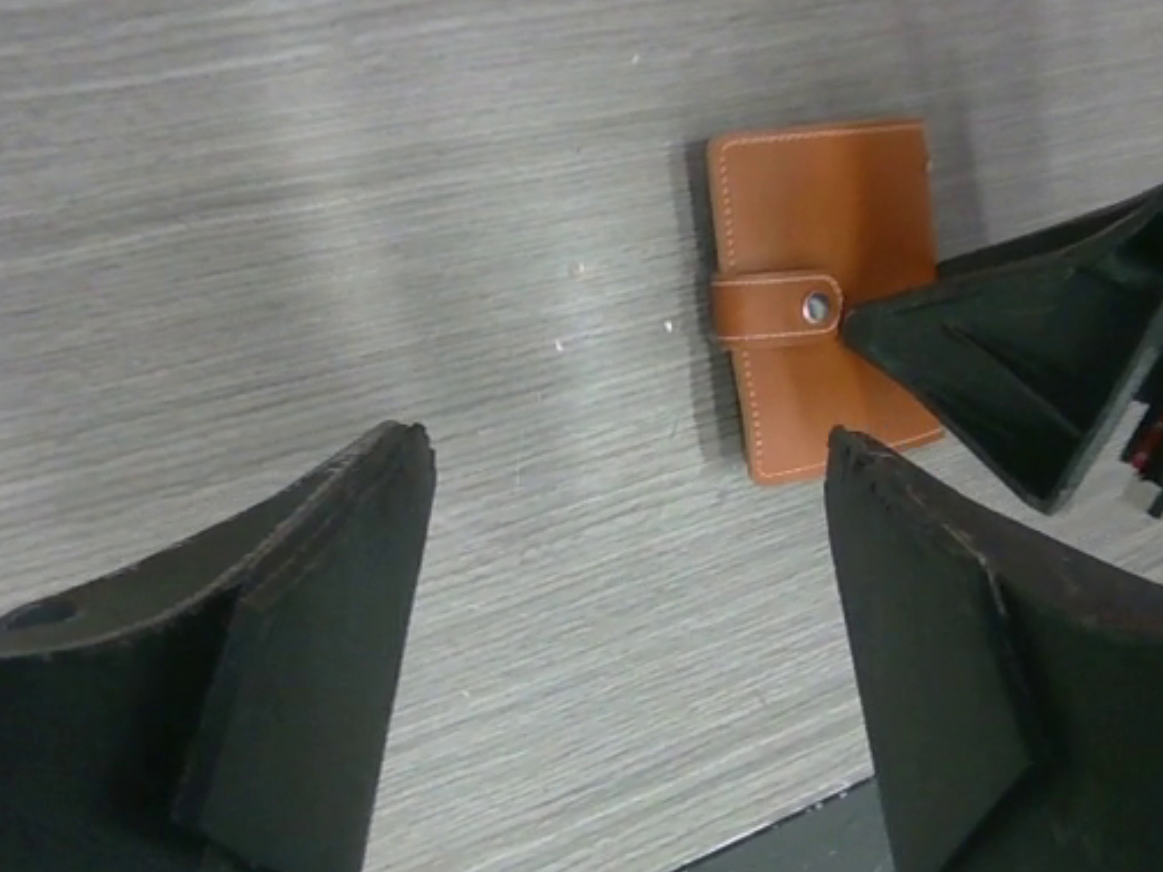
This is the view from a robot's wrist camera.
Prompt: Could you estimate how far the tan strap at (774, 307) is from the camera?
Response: approximately 26.1 centimeters

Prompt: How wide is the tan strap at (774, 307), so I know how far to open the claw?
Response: approximately 2.1 centimeters

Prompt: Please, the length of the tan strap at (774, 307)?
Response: approximately 3.9 centimeters

